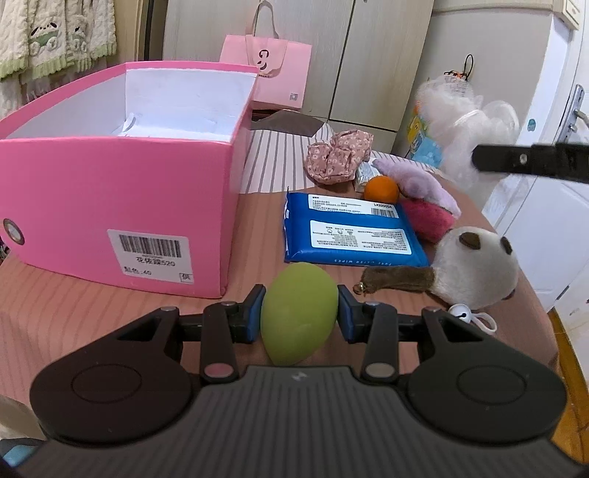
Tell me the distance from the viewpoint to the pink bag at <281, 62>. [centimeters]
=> 82.0cm
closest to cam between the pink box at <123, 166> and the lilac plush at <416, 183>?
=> the pink box
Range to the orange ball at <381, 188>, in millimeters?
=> 276mm
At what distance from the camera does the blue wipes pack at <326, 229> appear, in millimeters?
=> 230mm
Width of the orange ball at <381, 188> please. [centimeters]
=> 3.7cm
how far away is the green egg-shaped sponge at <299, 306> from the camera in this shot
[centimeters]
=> 12.3cm
